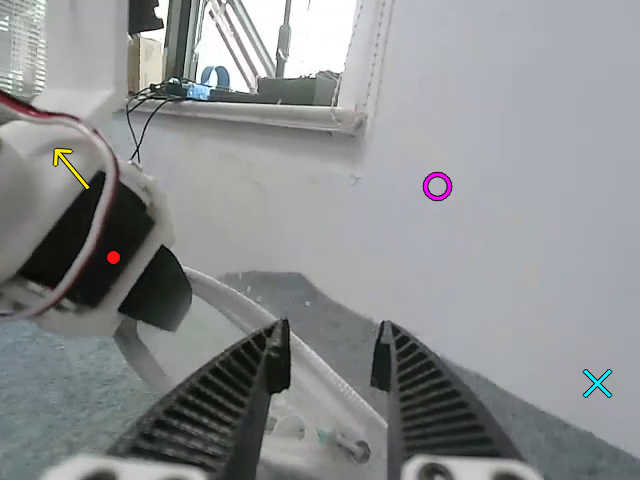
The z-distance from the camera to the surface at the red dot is 11.3 centimetres.
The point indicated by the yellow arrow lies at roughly 10.5 centimetres from the camera.
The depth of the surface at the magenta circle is 55.0 centimetres.
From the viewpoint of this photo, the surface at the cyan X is 42.4 centimetres away.
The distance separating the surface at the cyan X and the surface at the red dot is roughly 45.4 centimetres.
